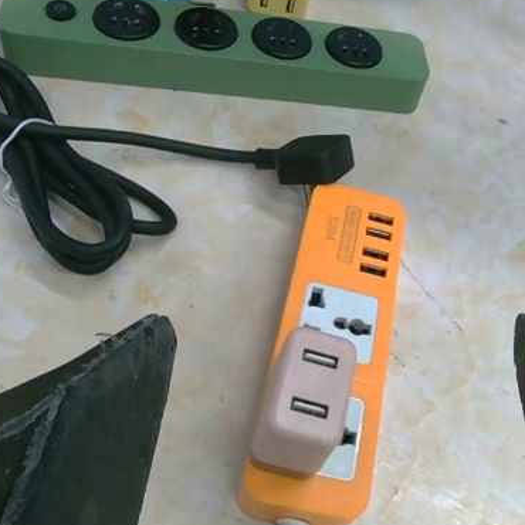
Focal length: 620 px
Compare the depth of the plug at (x=300, y=429) and the orange power strip. Which is farther?
Answer: The orange power strip is deeper.
is the plug at (x=300, y=429) thinner than 0.05 metres across
(yes/no)
Answer: yes
Give me the longest visible dimension of the plug at (x=300, y=429).
Answer: It's about 0.049 metres long.
